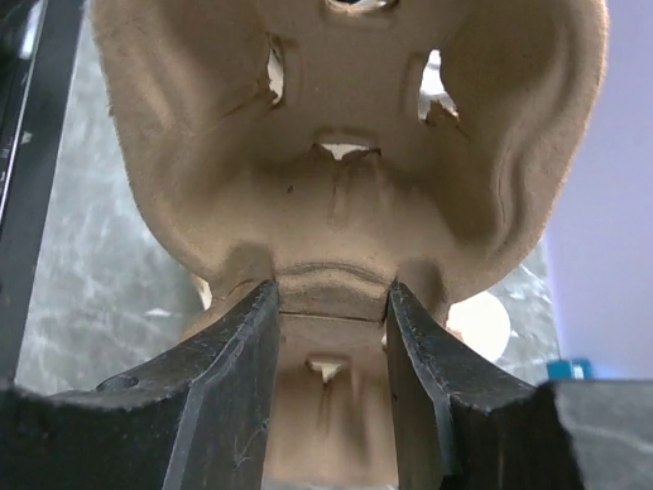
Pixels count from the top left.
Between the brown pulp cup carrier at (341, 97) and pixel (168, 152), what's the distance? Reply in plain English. Around 4.6cm, point to point.
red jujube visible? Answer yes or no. No.
